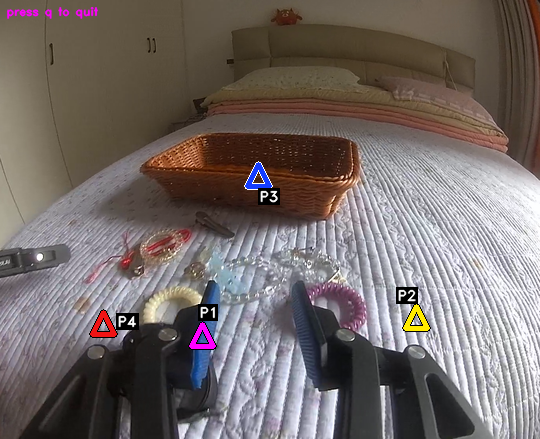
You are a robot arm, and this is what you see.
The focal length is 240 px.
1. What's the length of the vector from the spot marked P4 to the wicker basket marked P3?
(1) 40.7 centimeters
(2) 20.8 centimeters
(2)
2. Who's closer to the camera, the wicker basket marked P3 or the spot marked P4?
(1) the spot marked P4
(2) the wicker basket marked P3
(1)
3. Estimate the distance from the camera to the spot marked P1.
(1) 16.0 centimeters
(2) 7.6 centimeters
(2)
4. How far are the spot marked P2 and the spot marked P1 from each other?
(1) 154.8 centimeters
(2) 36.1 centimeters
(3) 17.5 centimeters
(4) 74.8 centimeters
(3)
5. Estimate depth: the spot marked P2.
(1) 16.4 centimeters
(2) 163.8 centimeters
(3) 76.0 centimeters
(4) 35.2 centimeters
(1)
